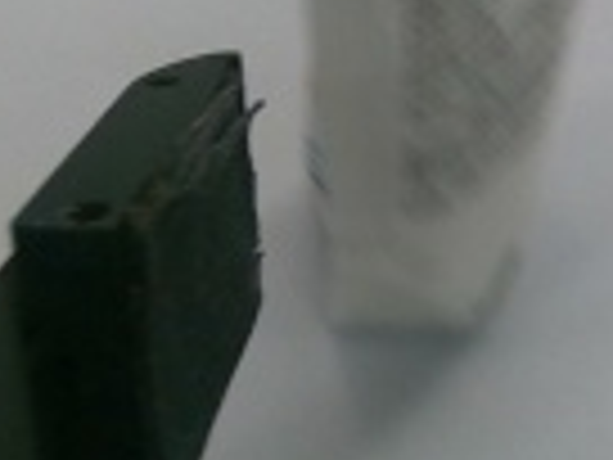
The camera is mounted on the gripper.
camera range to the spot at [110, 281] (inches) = 3.1
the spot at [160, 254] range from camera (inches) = 3.2
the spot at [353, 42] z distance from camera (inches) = 5.4
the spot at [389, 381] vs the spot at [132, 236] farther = spot at [389, 381]
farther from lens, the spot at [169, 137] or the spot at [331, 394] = spot at [331, 394]
